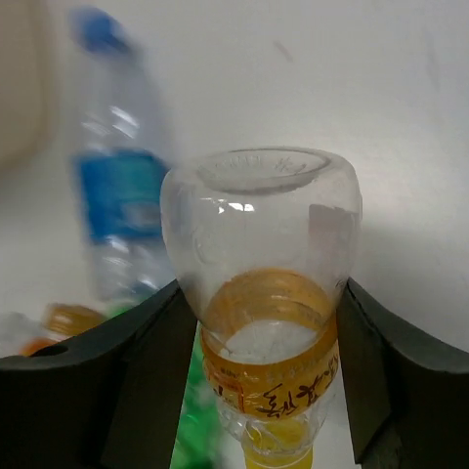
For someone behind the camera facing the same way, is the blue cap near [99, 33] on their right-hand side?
No.

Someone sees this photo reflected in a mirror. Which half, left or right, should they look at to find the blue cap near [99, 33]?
Right.

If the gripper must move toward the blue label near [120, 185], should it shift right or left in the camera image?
Left.

